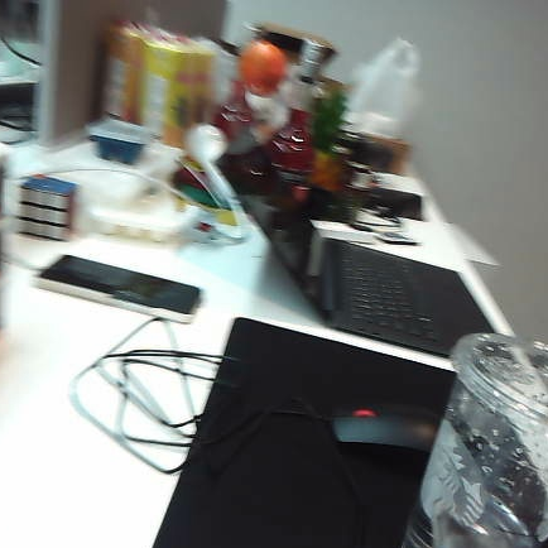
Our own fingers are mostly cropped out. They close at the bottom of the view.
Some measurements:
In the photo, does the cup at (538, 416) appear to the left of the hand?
Nope.
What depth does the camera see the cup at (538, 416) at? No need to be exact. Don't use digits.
Eleven inches.
